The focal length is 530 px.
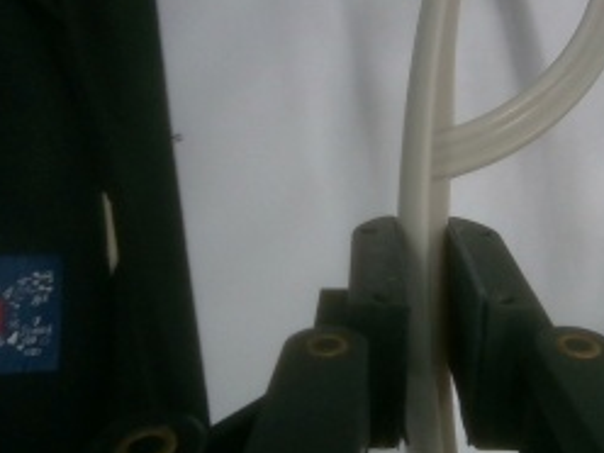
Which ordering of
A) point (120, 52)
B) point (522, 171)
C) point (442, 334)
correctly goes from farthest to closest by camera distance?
point (120, 52) > point (522, 171) > point (442, 334)

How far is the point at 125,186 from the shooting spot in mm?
255

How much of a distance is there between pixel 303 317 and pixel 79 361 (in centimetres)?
13.4

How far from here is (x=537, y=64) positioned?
166 mm

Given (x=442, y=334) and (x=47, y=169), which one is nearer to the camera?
(x=442, y=334)

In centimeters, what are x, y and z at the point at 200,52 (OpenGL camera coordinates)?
(-3.6, 6.3, -19.6)

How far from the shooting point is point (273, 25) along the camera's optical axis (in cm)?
19.1

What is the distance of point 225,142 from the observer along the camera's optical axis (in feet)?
0.621

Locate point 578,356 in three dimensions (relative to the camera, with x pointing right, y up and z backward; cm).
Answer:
(3.5, -1.6, -6.2)

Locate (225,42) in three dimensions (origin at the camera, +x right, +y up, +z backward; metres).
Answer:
(-0.027, 0.066, -0.195)

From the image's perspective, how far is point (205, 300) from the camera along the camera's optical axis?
18.3cm

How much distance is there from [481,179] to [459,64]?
4.0 cm

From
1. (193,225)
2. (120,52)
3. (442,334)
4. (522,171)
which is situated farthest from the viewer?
(120,52)

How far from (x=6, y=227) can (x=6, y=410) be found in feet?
0.255

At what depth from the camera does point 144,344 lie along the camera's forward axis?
253mm

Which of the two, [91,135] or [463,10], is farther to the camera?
[91,135]

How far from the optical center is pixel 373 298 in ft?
0.249

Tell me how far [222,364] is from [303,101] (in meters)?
0.092

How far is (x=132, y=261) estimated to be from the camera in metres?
0.256

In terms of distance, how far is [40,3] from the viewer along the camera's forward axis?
0.905 feet

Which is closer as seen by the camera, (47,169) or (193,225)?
(193,225)

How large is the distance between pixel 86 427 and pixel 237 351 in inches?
4.84

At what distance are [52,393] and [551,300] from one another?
0.215 m
